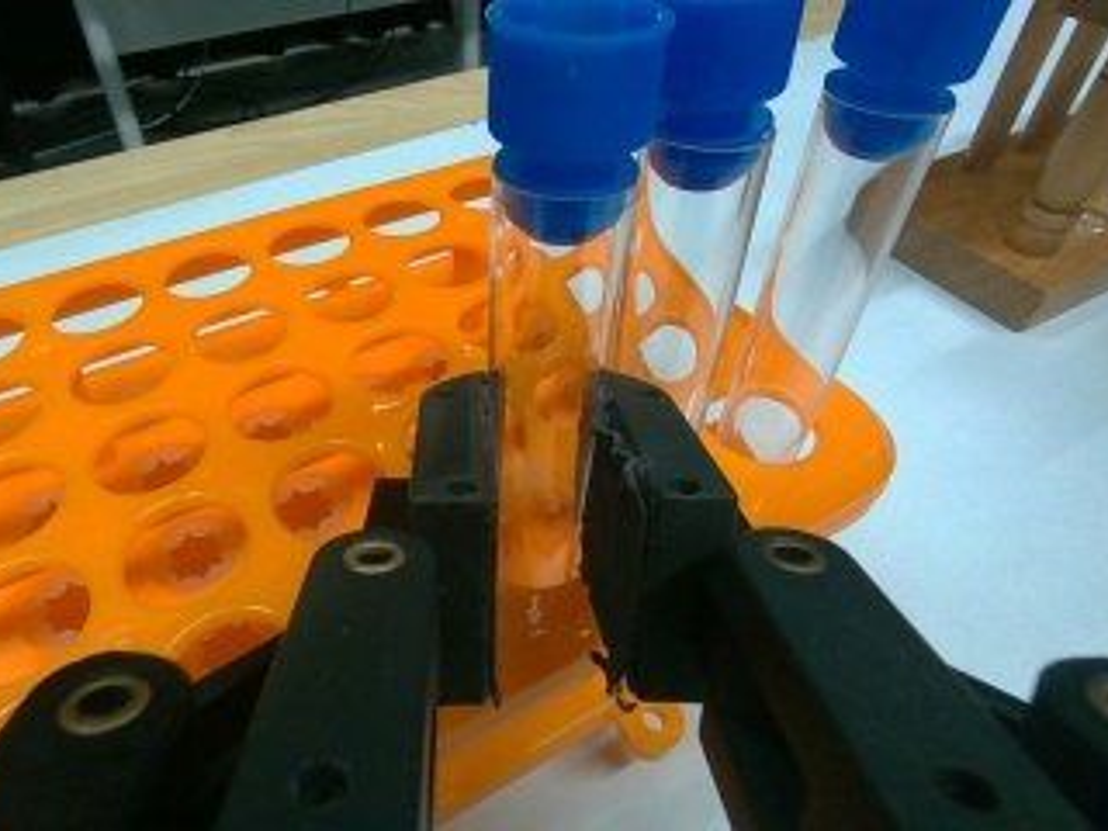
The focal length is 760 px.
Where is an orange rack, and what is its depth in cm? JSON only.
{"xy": [57, 465], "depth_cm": 12.0}
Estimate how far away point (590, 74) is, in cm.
5.4
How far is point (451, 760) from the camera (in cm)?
9.4
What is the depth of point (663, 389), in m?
0.09
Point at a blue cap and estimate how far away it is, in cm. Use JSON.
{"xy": [576, 53], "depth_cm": 5.4}
